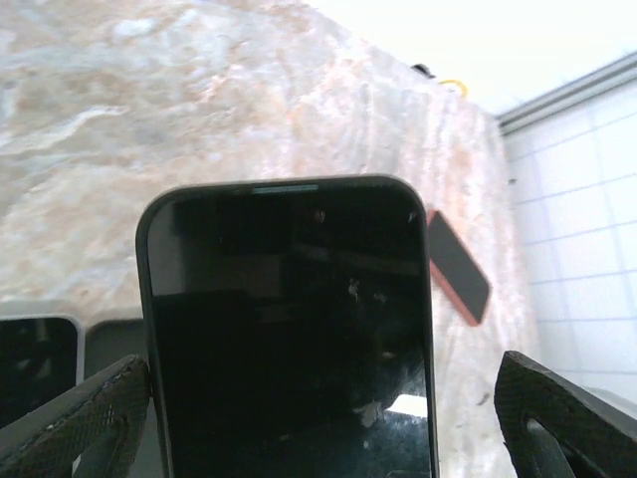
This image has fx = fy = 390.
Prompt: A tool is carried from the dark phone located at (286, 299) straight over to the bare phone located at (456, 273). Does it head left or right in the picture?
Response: right

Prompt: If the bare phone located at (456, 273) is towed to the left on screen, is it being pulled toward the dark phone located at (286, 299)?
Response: yes

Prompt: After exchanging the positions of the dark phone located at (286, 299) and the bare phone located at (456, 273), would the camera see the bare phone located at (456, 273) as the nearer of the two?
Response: yes

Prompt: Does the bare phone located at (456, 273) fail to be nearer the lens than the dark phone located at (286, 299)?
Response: yes

